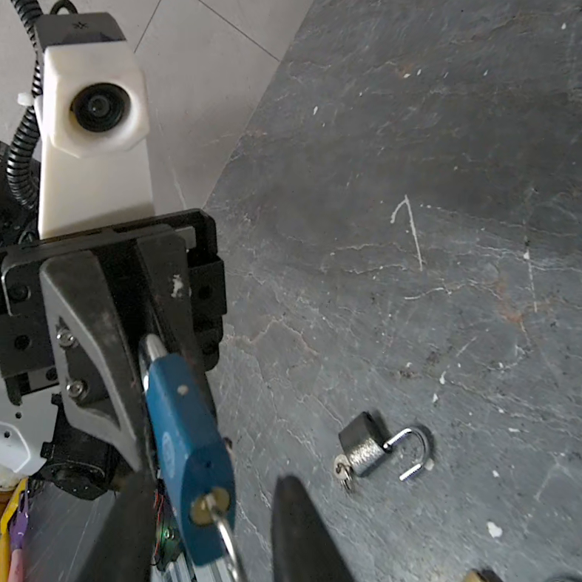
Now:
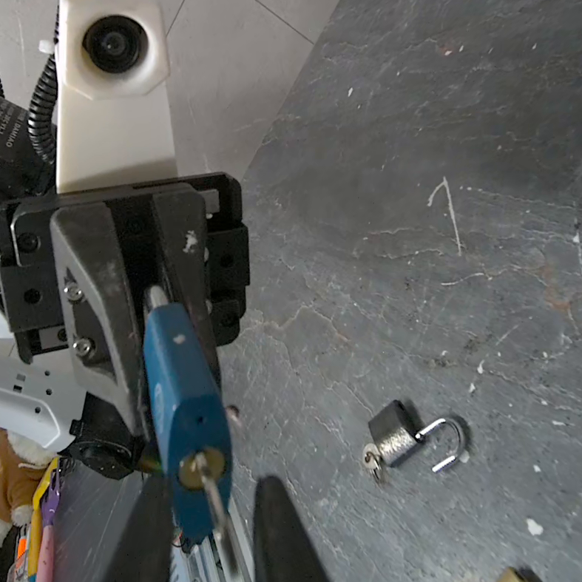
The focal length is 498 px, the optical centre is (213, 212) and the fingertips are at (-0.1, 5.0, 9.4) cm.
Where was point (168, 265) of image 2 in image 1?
[157, 309]
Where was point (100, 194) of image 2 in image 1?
[85, 240]
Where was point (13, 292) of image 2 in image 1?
[4, 340]
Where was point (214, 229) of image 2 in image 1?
[193, 264]
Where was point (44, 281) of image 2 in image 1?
[34, 327]
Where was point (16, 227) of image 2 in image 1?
[7, 279]
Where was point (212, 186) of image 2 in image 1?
[188, 223]
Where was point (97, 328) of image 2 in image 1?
[95, 375]
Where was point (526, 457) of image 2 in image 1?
[486, 463]
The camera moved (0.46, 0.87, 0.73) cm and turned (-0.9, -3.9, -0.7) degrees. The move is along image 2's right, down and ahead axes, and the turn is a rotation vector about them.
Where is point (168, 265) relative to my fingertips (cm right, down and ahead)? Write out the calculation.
Match in image 1: (157, 309)
Lens distortion: small, but non-square pixels can throw off triangulation
Estimated depth ≈ 16.8 cm
Right of the camera = (x − centre x) × depth / focal length = (168 − 213) × 16.8 / 498 = -1.5 cm
Down from the camera = (y − centre y) × depth / focal length = (265 − 212) × 16.8 / 498 = 1.8 cm
Offset = (right, down, depth) − fingertips = (-1.5, 1.8, 16.8) − (-0.1, 5.0, 9.4) = (-1.4, -3.2, 7.4) cm
Between the fingers? no
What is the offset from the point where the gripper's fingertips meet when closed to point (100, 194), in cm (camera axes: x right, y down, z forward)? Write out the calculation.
Match in image 1: (85, 240)
Lens distortion: small, but non-square pixels can throw off triangulation
Estimated depth ≈ 19.5 cm
Right of the camera = (x − centre x) × depth / focal length = (100 − 213) × 19.5 / 498 = -4.4 cm
Down from the camera = (y − centre y) × depth / focal length = (194 − 212) × 19.5 / 498 = -0.7 cm
Offset = (right, down, depth) − fingertips = (-4.4, -0.7, 19.5) − (-0.1, 5.0, 9.4) = (-4.3, -5.7, 10.1) cm
Between the fingers? no
